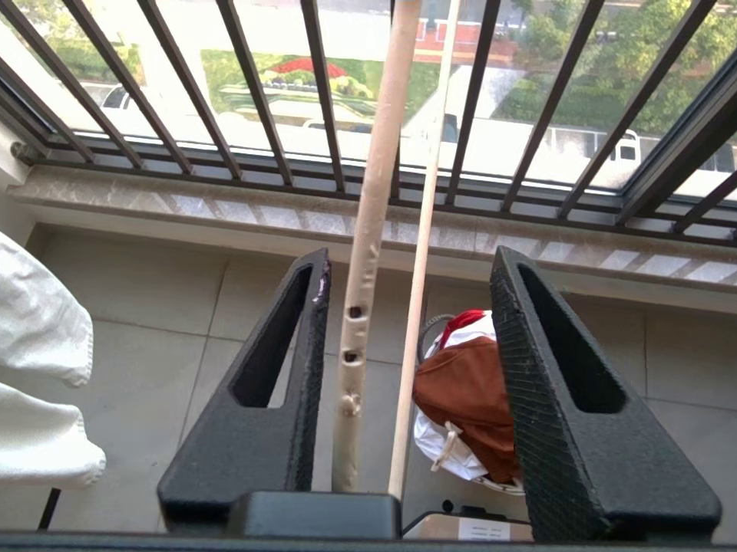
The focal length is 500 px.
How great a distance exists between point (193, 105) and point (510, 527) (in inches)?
40.71

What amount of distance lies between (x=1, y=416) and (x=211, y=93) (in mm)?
660

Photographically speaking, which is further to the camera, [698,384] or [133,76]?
[698,384]

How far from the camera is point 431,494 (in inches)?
48.91

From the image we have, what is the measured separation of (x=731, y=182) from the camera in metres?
0.930

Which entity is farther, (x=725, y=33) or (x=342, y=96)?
(x=342, y=96)

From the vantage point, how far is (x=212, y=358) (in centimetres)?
138.9

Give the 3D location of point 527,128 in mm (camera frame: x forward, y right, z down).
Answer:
(925, 293, -272)

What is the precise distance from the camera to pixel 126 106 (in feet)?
3.573

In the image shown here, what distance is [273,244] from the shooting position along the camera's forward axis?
1.351 metres

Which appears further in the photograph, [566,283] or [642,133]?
[566,283]

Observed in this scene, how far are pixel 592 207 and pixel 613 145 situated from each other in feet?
0.893

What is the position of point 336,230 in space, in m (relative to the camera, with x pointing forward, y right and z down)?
(1.204, -0.076, -0.110)

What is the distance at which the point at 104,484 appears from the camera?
130.2 centimetres

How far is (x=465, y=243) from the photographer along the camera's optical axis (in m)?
1.176

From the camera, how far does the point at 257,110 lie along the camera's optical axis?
0.955 metres

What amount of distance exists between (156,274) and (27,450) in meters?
0.765

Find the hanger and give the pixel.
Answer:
(366,230)
